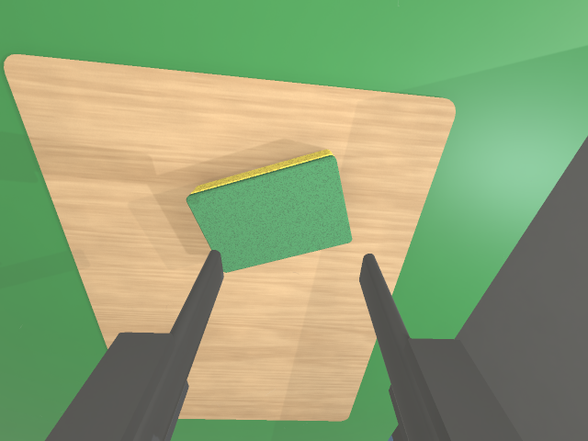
the sponge camera distance: 182 millimeters
the spot at pixel (174, 230) camera distance: 215 millimeters
the spot at pixel (338, 390) camera distance: 331 millimeters
the spot at pixel (312, 276) camera distance: 242 millimeters
jaw alignment to the spot at pixel (338, 390): right: 58 millimeters and down: 274 millimeters
